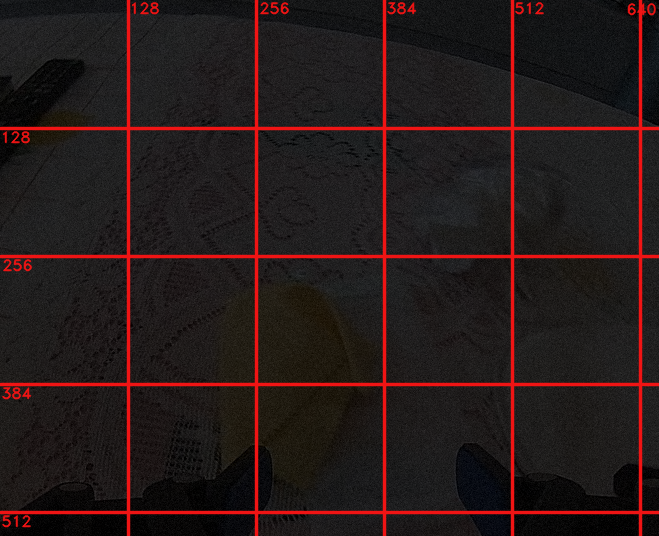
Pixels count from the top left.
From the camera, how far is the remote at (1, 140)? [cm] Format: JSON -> {"estimate_cm": 33.5}
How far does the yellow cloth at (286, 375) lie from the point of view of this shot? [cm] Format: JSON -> {"estimate_cm": 24.2}
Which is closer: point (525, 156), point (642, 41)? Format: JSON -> {"estimate": "point (525, 156)"}
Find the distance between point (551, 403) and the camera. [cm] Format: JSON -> {"estimate_cm": 26.6}
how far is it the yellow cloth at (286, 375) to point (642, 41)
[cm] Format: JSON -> {"estimate_cm": 186.1}
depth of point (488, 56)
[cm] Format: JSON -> {"estimate_cm": 161.6}
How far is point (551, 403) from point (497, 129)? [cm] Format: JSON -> {"estimate_cm": 29.2}
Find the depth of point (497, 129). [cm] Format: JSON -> {"estimate_cm": 46.6}
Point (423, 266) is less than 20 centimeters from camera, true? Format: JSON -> {"estimate": false}
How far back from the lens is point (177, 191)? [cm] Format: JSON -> {"estimate_cm": 33.8}
